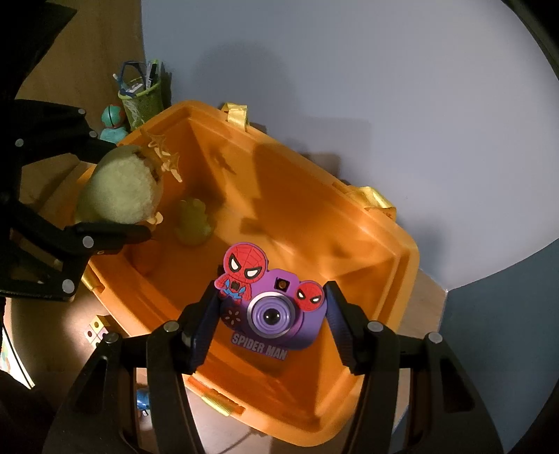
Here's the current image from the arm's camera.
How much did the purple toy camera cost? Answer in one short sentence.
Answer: I can't tell its price from the photo.
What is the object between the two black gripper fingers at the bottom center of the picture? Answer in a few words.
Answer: A purple toy camera
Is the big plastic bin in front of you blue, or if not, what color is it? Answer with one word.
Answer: Orange
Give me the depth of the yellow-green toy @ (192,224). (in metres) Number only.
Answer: 0.267
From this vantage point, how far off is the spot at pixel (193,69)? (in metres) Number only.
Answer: 0.269
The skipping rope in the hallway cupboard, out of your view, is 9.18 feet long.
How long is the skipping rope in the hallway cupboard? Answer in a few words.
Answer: 9.18 feet
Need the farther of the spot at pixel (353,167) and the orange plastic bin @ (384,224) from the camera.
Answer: spot at pixel (353,167)
